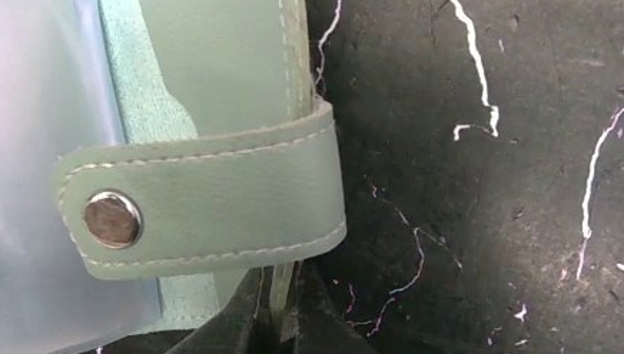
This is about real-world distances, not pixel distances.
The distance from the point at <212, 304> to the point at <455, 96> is 3.2 inches.
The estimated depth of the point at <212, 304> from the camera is 6.3 inches.
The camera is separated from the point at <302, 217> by 3.9 inches.
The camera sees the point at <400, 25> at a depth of 5.6 inches.
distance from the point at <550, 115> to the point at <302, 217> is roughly 2.8 inches
